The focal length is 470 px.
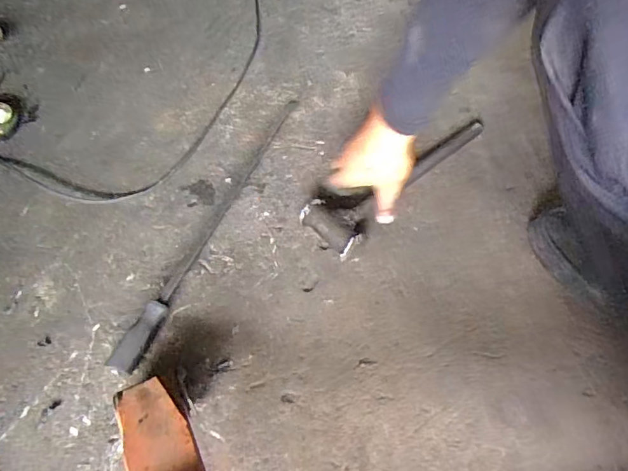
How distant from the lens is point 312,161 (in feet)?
2.535

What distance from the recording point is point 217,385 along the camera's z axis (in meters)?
0.558

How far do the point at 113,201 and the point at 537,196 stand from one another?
65.0 centimetres

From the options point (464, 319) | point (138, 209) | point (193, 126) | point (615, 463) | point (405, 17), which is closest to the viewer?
point (615, 463)

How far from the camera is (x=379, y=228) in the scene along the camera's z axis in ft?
2.236

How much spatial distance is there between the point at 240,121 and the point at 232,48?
0.727ft

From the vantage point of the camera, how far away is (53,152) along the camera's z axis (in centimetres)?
77.1

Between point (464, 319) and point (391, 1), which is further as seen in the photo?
point (391, 1)

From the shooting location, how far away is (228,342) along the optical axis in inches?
23.24

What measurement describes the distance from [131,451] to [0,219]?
465mm

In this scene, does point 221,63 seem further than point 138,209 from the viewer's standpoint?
Yes

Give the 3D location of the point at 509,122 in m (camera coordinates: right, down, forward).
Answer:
(0.340, -0.196, 0.814)

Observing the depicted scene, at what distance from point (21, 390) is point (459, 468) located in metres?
0.511

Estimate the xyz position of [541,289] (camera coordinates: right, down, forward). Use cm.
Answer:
(30.5, 7.2, 62.7)

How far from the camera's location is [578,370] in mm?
570

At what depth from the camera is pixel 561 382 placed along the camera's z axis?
0.564m

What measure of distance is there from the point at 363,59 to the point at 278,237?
46.5cm

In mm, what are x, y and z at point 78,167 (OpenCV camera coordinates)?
(-380, -109, 756)

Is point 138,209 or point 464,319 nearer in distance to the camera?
point 464,319

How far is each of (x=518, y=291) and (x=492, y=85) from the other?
1.432 feet

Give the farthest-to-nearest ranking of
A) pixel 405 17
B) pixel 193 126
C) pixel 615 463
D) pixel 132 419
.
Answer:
pixel 405 17, pixel 193 126, pixel 615 463, pixel 132 419

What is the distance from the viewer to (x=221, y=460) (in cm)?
50.8

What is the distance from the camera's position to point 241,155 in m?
0.774
